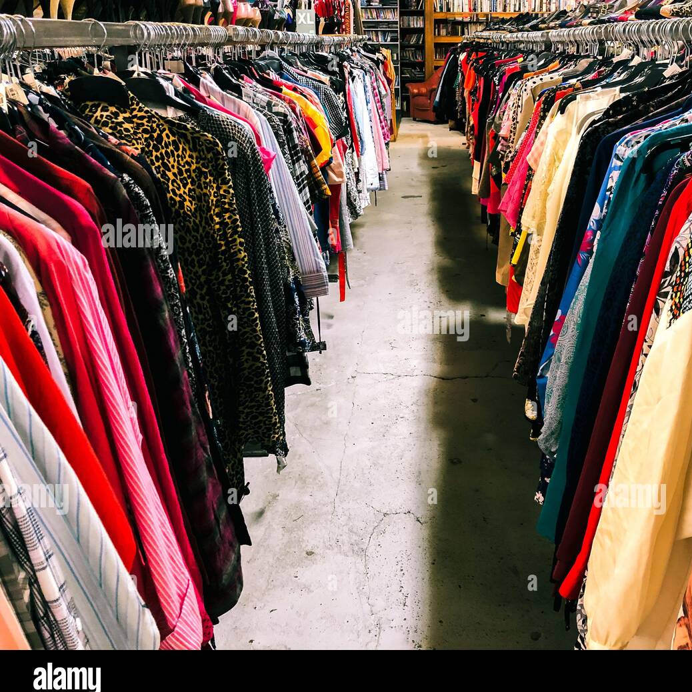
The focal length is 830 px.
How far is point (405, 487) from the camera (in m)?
2.034
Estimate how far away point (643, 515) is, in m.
0.997
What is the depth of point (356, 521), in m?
1.920
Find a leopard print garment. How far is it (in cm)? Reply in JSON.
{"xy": [209, 270], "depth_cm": 136.3}
